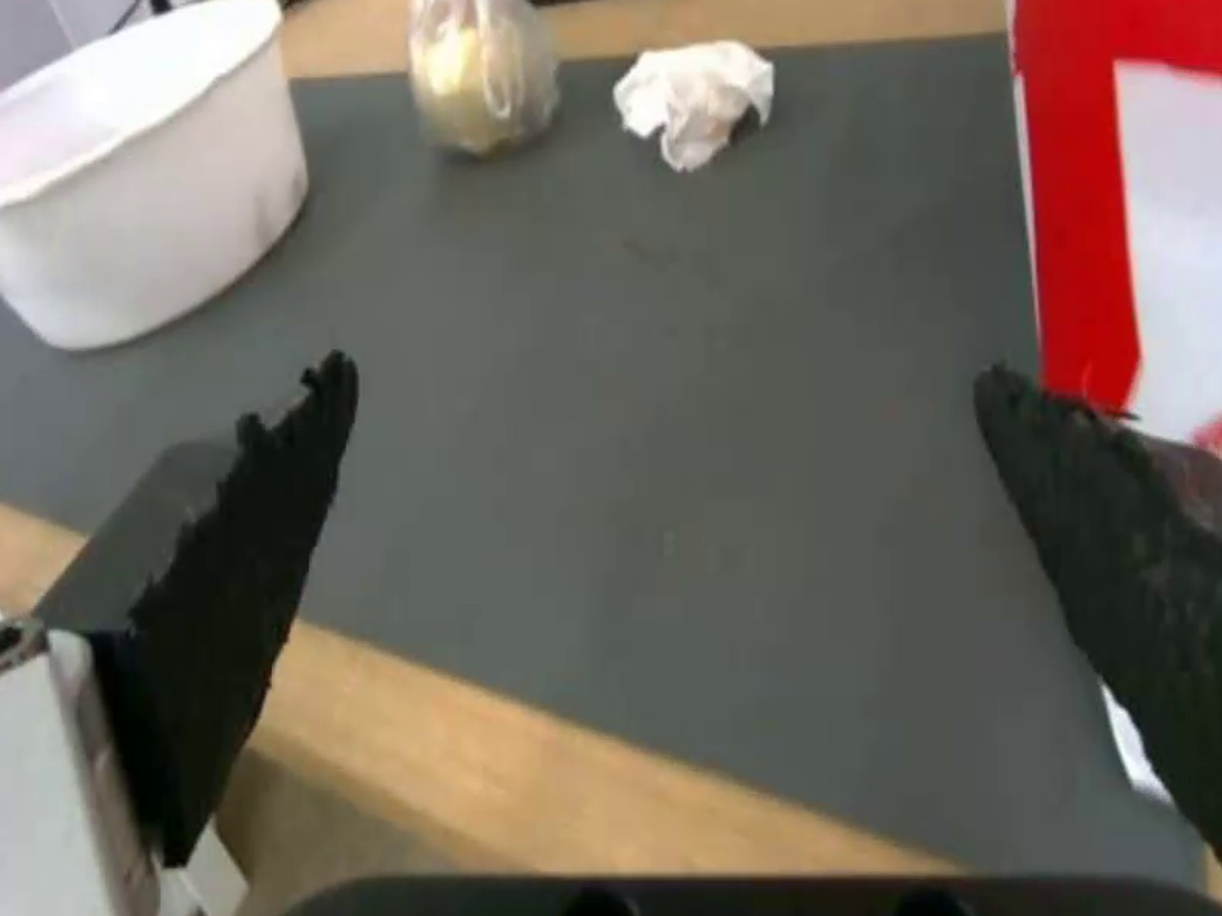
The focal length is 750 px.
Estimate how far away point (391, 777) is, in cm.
24.0
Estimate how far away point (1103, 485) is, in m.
0.094
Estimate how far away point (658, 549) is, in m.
0.273
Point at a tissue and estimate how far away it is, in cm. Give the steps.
Pixel: (699, 101)
Edge pixels: (636, 135), (756, 53)
Apparent size = sqrt((756 - 636)^2 + (135 - 53)^2) = 145 px
Actual size: about 8.5 cm
Depth = focal length * actual size / apparent size = 750 * 8.5 / 145 = 44.0 cm
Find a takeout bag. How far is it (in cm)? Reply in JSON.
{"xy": [1191, 138], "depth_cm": 13.7}
